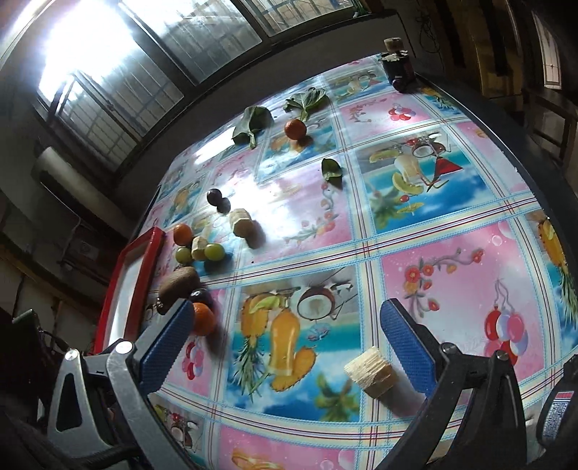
How far is the small dark bottle seen at column 397, row 68 from where the picture was taken? Tell me briefly.
27 centimetres or so.
Which is nearer in depth, point column 272, row 88 or the banana chunk seen at column 368, row 370? Answer in a sentence.
I'd say the banana chunk seen at column 368, row 370.
Could you check if point column 197, row 69 is closer to the camera than 64 centimetres? (Y/N)
N
Is point column 169, row 121 nearer the camera than point column 346, row 388 is? (Y/N)
N
Report the point-to-point distance between the small dark bottle seen at column 397, row 68 and the banana chunk seen at column 368, row 370. Tell me briefly.
Just about 43 centimetres.
